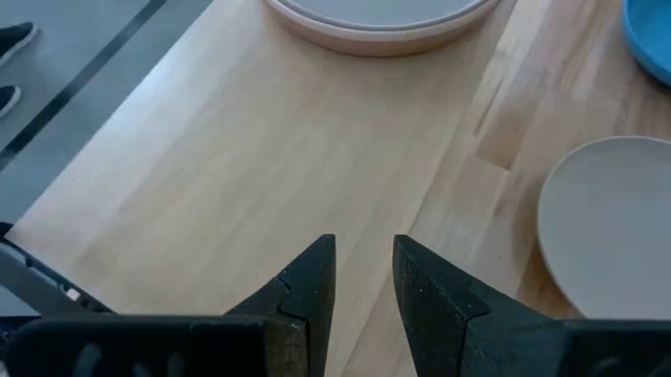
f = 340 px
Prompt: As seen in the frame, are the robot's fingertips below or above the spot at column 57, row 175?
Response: Below

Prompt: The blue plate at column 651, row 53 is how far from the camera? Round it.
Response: Approx. 14 inches

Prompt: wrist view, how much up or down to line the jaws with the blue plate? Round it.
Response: Up 3 inches

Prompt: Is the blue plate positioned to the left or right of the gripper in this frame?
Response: Right

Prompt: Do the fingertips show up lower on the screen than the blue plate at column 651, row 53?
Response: Yes

